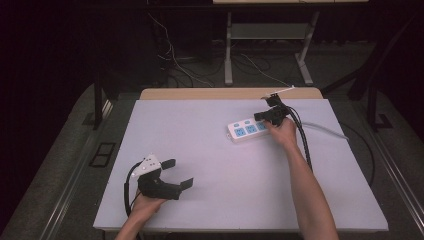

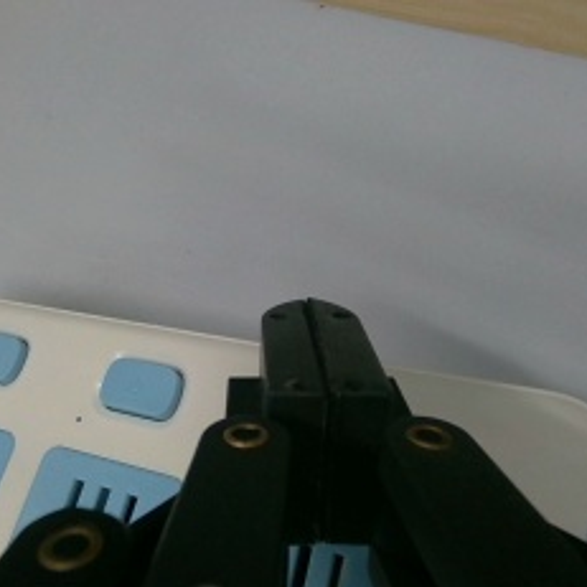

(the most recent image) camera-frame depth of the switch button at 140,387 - 118 millimetres
